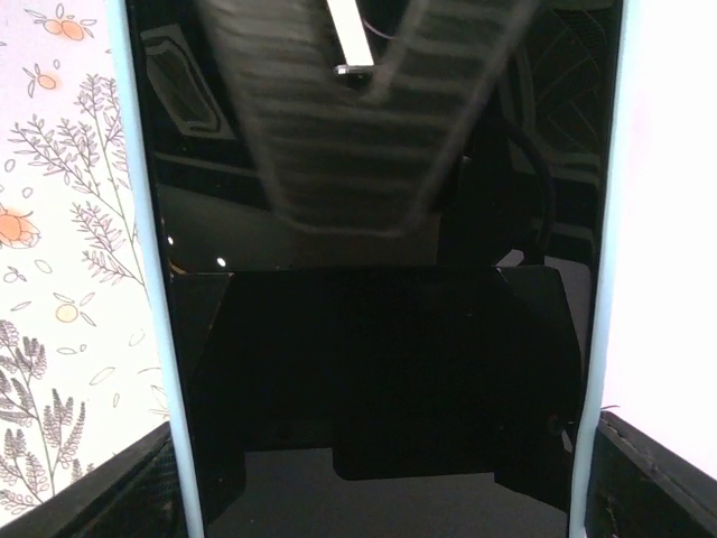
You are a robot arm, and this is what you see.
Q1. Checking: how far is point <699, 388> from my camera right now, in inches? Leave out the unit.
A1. 12.9

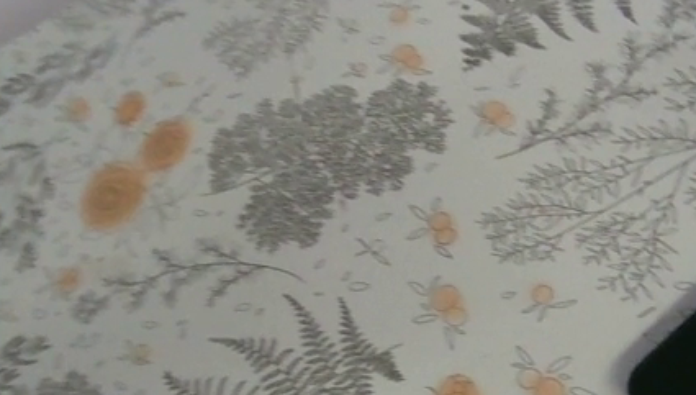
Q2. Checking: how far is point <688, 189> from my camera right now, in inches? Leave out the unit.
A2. 11.9

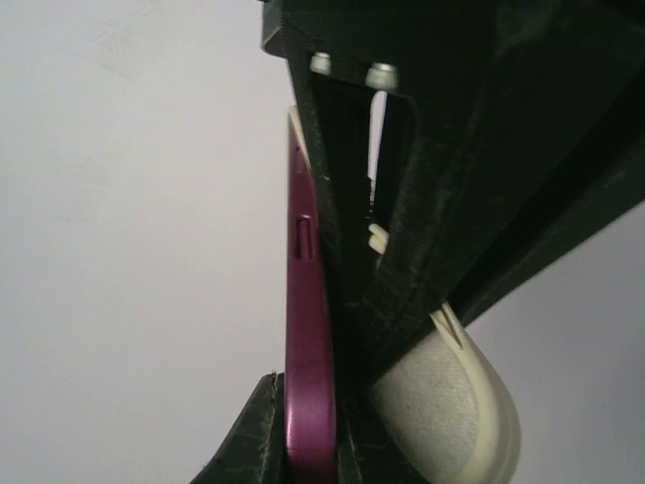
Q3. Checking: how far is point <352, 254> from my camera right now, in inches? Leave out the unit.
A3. 3.8

